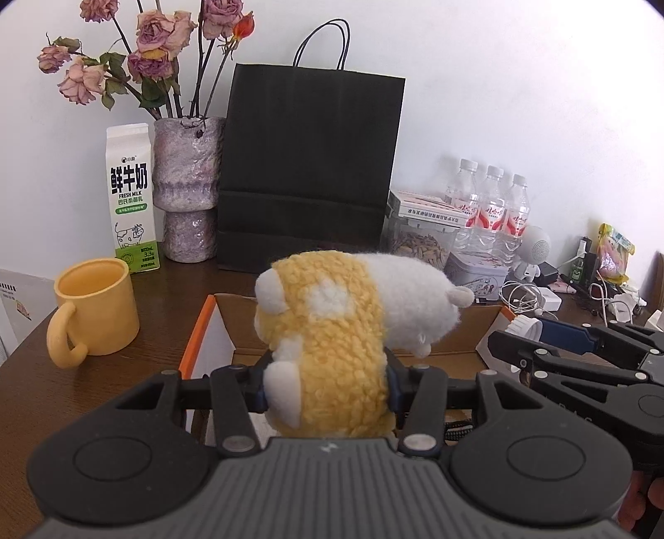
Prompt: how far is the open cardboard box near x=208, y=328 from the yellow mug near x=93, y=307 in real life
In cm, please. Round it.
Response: 13

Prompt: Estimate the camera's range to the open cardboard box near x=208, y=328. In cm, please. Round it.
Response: 24

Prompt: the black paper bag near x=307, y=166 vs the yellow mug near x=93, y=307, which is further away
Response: black paper bag

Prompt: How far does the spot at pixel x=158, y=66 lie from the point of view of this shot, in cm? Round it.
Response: 28

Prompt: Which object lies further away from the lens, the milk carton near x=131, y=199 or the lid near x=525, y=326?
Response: milk carton

